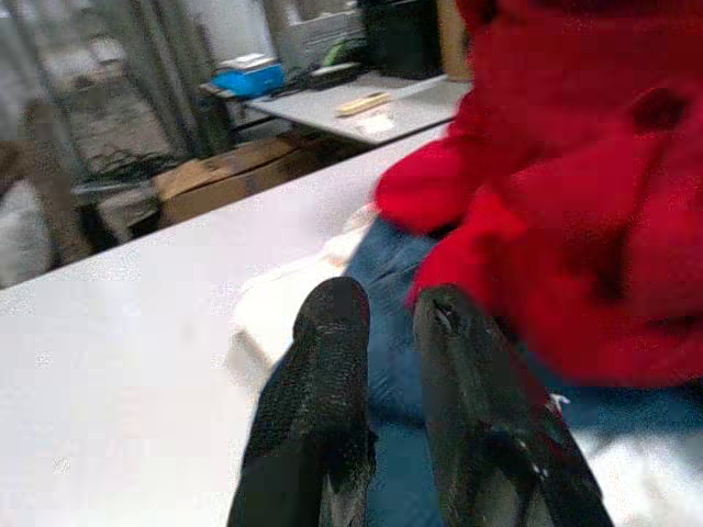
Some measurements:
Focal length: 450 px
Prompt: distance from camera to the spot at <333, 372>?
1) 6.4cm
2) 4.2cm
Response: 1) 6.4cm

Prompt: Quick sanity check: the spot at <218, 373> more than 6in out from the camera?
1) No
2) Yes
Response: 2) Yes

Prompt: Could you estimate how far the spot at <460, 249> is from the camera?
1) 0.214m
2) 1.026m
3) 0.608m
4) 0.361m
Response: 1) 0.214m

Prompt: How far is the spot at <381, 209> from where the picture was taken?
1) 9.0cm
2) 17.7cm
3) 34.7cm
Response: 3) 34.7cm

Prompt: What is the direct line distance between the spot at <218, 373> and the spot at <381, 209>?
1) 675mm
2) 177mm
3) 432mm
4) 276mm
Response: 2) 177mm

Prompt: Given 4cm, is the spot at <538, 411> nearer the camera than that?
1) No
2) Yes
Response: 1) No

